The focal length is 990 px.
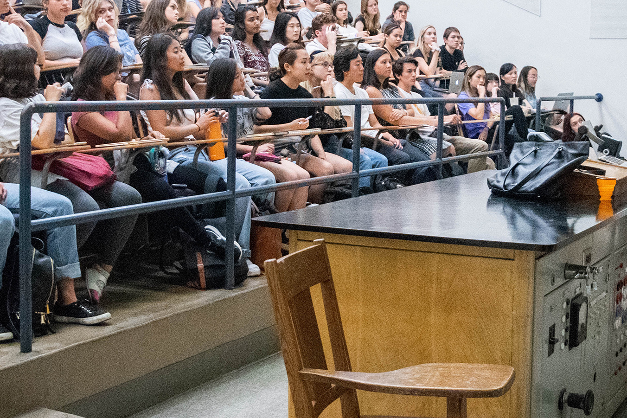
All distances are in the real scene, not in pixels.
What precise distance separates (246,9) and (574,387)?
15.9ft

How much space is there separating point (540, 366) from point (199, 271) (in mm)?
2115

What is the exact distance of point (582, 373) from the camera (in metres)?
3.29

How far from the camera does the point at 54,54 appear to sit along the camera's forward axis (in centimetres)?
562

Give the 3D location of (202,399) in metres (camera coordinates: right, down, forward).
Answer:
(-0.46, 0.78, 4.15)

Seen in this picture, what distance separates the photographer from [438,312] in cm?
283

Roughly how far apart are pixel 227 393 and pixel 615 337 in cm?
161

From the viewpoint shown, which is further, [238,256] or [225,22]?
[225,22]

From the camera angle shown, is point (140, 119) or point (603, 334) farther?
point (140, 119)

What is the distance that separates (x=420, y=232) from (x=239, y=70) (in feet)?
10.8

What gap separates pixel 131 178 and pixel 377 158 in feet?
7.35

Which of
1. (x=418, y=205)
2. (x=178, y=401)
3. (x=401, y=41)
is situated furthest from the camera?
(x=401, y=41)

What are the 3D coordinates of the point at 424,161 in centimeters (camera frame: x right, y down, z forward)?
(71, -30, 627)

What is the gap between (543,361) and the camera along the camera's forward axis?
2863mm

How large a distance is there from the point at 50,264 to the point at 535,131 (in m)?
5.43

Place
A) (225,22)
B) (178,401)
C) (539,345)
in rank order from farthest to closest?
(225,22) > (178,401) > (539,345)

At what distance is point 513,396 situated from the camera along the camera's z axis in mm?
2750

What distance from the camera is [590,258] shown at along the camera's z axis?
10.7 ft

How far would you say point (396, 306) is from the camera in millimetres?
2895

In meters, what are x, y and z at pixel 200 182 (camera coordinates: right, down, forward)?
(-0.55, -0.13, 4.82)

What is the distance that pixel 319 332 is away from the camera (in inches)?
102

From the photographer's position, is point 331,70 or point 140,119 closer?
point 140,119

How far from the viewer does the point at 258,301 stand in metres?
4.67
